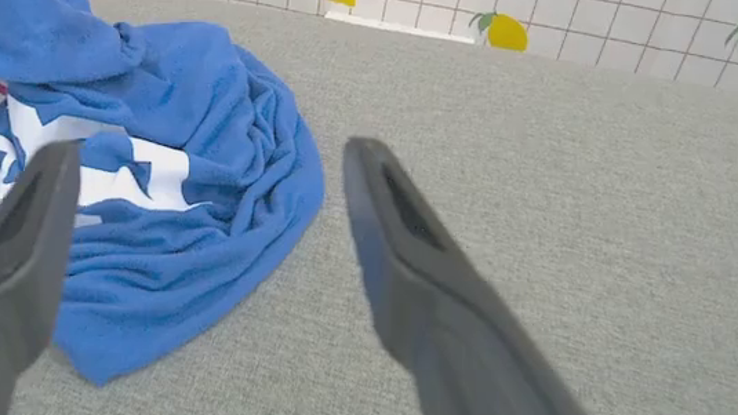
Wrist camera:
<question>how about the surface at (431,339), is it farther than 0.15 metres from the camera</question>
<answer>nope</answer>
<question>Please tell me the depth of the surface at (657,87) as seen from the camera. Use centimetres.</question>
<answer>48.6 centimetres</answer>
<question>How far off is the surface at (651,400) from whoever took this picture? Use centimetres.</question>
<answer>27.6 centimetres</answer>
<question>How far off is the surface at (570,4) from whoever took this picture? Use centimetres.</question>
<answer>95.6 centimetres</answer>
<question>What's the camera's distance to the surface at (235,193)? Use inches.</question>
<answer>11.4 inches</answer>
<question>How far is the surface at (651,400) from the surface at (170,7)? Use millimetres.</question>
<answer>398 millimetres</answer>
